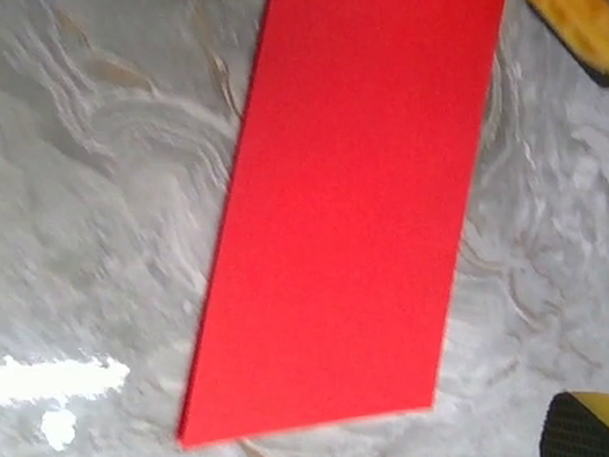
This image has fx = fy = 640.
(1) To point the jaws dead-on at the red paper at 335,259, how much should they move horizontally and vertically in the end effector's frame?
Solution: Right 2.0 cm, down 2.5 cm.
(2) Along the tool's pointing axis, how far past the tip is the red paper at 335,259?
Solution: 8.6 cm.
